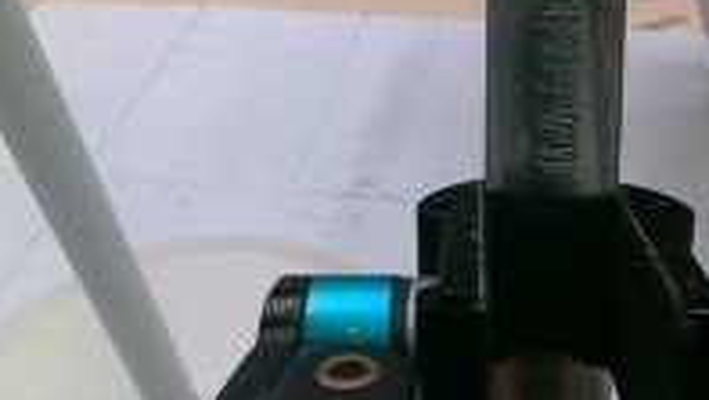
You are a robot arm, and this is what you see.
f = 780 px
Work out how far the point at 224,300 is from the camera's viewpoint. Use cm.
roughly 38 centimeters
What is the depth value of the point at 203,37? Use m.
roughly 0.58 meters
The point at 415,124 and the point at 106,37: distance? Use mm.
roughly 251 millimeters
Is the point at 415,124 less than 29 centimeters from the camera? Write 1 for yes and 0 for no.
0
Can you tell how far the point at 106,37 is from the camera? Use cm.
roughly 59 centimeters
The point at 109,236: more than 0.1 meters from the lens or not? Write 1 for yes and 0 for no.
1
